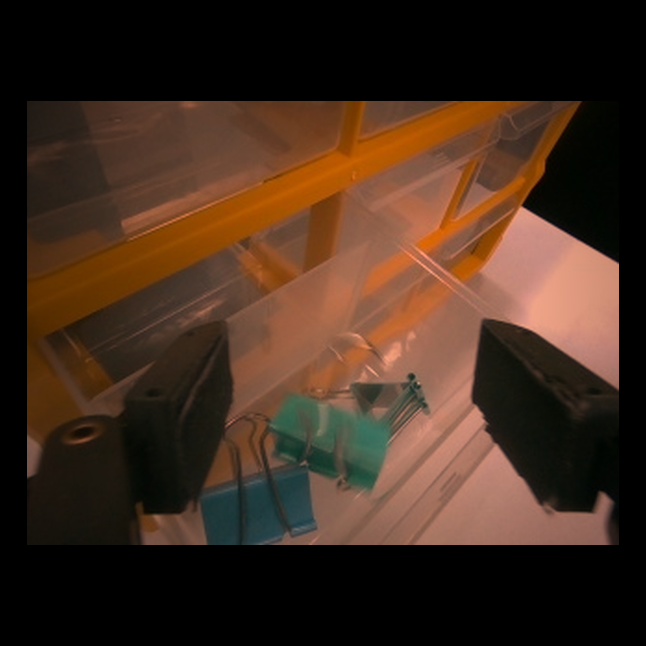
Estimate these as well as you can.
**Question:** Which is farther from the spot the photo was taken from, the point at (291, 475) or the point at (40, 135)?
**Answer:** The point at (291, 475).

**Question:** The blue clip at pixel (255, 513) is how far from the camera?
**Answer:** Around 139mm.

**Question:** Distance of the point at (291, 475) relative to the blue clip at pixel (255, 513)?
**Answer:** Around 17mm.

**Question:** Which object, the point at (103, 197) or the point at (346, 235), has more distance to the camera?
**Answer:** The point at (346, 235).

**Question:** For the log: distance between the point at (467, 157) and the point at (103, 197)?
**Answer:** Around 182mm.

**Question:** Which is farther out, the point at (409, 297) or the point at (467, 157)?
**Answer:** The point at (467, 157).

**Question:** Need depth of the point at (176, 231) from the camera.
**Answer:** Around 116mm.

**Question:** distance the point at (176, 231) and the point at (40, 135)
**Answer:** Around 40mm.

